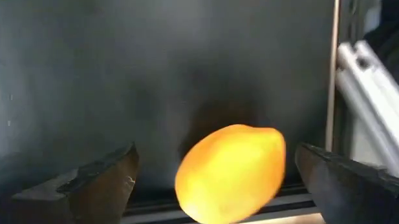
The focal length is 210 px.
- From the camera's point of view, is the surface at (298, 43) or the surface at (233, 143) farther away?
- From the camera's viewpoint, the farther of the surface at (233, 143) and the surface at (298, 43) is the surface at (298, 43).
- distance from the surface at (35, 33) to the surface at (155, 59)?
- In the real scene, the surface at (35, 33) and the surface at (155, 59) are separated by 3.4 inches, point to point.
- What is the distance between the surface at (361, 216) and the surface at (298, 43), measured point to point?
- The distance from the surface at (361, 216) to the surface at (298, 43) is 5.4 inches.
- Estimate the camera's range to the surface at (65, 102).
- The distance from the camera to the surface at (65, 102) comes out to 6.4 inches.
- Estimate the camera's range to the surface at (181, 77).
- From the viewpoint of this photo, the surface at (181, 77) is 6.4 inches away.
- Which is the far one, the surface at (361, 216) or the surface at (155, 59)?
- Of the surface at (361, 216) and the surface at (155, 59), the more remote from the camera is the surface at (155, 59).
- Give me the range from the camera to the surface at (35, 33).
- As far as I can tell, the surface at (35, 33) is 5.8 inches from the camera.
